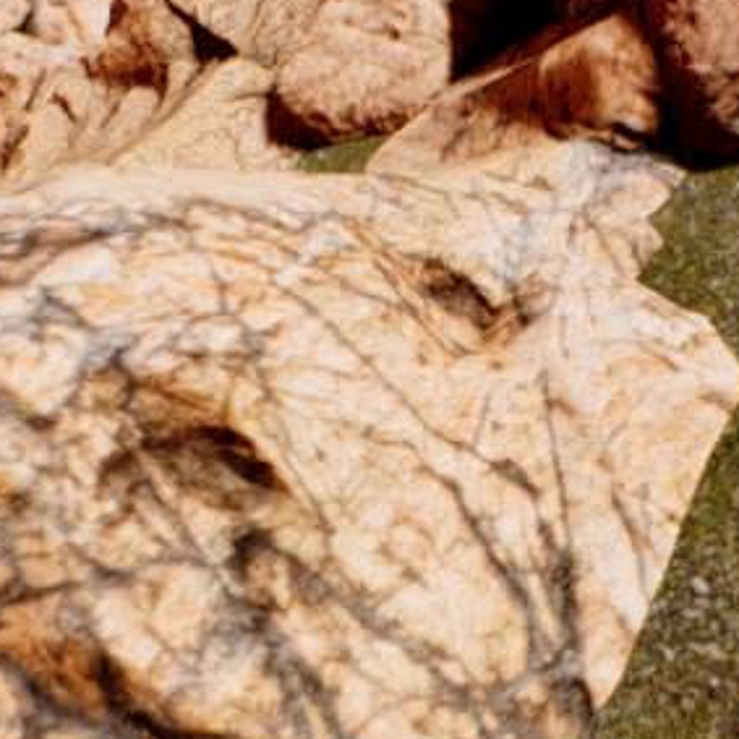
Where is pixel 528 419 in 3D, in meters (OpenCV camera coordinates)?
(0.78, 0.25, 3.95)

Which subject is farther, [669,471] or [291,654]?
[669,471]

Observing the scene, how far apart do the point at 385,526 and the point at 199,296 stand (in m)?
1.20

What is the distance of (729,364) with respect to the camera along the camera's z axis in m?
4.11

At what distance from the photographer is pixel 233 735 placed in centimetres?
276

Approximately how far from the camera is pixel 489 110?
20.3 ft

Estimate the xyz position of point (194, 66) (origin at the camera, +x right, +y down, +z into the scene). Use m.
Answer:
(-1.63, -2.91, 8.79)

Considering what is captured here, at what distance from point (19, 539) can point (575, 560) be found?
2229 millimetres

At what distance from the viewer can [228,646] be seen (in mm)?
2868

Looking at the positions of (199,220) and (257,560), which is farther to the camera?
(199,220)

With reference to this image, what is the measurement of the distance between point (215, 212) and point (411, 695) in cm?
226

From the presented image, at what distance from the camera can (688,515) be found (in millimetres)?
3745

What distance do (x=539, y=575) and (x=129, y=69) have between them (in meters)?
7.42

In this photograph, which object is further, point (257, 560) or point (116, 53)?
point (116, 53)

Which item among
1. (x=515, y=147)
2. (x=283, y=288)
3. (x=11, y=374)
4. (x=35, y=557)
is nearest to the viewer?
(x=35, y=557)

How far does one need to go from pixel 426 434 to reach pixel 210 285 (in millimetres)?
1110

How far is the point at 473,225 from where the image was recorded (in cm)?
488

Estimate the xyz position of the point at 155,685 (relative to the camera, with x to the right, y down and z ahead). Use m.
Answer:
(-0.68, 1.04, 2.76)

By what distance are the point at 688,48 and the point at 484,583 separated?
3.54 m

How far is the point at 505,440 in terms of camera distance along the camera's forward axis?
152 inches

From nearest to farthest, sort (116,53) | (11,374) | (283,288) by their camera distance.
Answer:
(11,374) < (283,288) < (116,53)

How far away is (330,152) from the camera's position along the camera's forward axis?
7113mm

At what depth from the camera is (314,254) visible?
3913 millimetres
